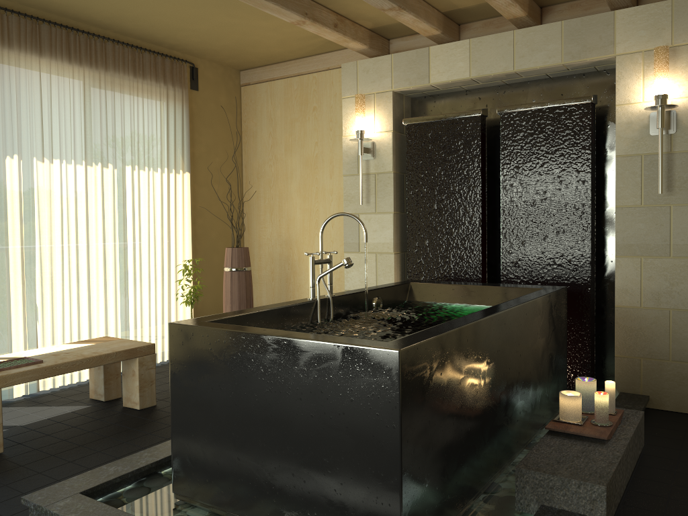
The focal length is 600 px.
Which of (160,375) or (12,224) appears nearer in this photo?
(12,224)

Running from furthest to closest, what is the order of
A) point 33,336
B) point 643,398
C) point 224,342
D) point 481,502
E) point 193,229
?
point 193,229 → point 33,336 → point 643,398 → point 481,502 → point 224,342

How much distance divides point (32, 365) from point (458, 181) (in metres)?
2.93

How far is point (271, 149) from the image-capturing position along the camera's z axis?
5611 mm

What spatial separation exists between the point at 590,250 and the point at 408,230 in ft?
4.27

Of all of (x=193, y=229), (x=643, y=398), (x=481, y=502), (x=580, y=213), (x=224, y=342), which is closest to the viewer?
(x=224, y=342)

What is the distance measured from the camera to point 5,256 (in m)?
3.92

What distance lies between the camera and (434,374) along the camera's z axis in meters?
2.04

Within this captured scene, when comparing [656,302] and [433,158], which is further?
[433,158]

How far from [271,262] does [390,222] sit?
1.56 meters

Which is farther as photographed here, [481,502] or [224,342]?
[481,502]

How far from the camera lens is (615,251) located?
369 centimetres

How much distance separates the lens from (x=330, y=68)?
5203 millimetres

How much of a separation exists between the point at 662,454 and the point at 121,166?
4079 mm

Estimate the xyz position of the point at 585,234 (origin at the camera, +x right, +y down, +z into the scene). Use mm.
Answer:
(1541, -94, 3800)

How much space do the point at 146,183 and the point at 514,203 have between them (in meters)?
2.89

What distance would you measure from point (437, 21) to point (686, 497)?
3.26 meters

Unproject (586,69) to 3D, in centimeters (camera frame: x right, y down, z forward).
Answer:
(161, -119, 396)

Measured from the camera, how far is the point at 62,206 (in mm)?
4235

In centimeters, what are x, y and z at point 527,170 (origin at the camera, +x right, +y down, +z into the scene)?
(123, -52, 399)

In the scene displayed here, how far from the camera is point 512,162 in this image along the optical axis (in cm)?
404

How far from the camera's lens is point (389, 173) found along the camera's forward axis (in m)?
4.55

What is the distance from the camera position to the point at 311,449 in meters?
2.04
